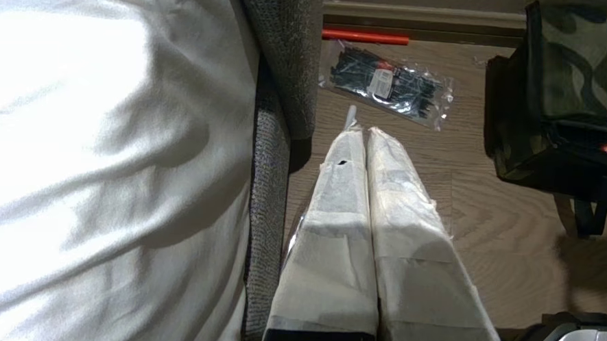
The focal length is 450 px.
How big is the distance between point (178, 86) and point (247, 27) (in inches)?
5.04

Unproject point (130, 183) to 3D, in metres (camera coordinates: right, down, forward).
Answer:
(-0.069, 0.005, 0.180)

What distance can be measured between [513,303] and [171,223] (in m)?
0.629

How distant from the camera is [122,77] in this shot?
0.179 meters

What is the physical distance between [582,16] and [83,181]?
0.658m

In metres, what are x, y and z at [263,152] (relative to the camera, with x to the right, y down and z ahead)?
(-0.038, -0.017, 0.418)

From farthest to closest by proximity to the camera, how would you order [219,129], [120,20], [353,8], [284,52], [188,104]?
[353,8], [284,52], [219,129], [188,104], [120,20]

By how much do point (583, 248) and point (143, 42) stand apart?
73.3 centimetres

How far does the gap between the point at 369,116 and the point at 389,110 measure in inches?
1.39

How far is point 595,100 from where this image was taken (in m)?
0.560

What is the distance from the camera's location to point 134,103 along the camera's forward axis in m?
0.182

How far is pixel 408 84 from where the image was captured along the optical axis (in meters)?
0.766

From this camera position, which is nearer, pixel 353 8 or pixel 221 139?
pixel 221 139

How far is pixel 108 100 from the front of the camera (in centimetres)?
17.6

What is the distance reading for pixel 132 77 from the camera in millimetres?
181

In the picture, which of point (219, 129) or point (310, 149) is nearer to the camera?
point (219, 129)

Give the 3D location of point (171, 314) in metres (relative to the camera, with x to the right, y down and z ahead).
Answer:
(-0.060, 0.066, 0.206)

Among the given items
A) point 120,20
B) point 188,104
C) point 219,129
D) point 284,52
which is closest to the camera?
point 120,20

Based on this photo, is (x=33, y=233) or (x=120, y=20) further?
(x=120, y=20)

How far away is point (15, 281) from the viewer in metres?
0.153

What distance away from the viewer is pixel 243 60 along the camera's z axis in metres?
0.326

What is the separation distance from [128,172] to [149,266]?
4.0 centimetres

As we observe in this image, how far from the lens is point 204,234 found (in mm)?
254
